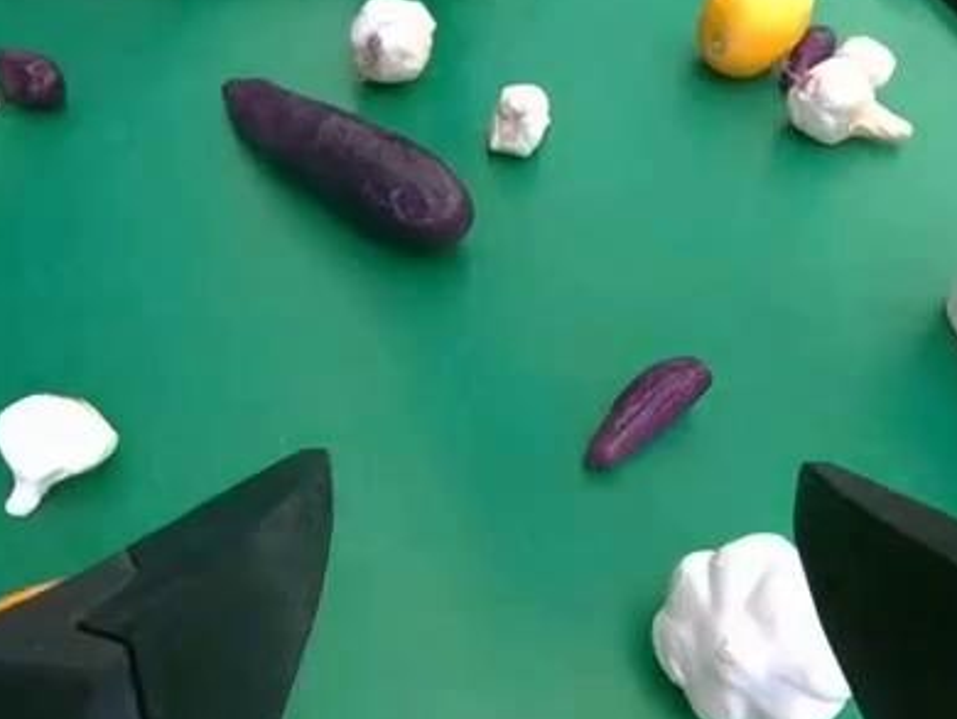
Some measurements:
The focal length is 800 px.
Query: Given the gripper's current pointing direction, how far ahead of the fingertips is the garlic bulb? Answer in cm.
Result: 7.9
Query: To line the hand up with the garlic bulb, how far left or right, and how far up or down? Answer in cm. Use signs: + is right and down.
Result: 5.9, 9.3
